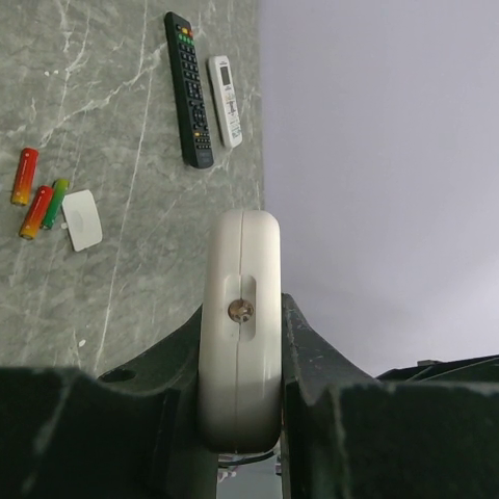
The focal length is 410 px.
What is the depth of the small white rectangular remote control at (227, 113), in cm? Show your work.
Actual span ≈ 12.9 cm
Endpoints: (217, 56), (233, 146)
Span in the image = √((233 − 217)² + (146 − 56)²) = 91 px
Distance from the camera = focal length × actual span ÷ span in the image = 410 × 12.9 ÷ 91 = 58.1 cm
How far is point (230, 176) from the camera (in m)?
0.67
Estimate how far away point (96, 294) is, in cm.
37.6
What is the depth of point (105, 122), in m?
0.39
